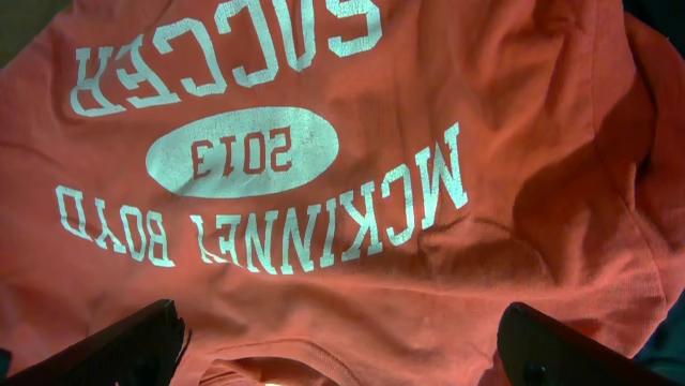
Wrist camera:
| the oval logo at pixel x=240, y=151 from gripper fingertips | 6.4 in |
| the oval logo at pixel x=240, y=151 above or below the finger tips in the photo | above |
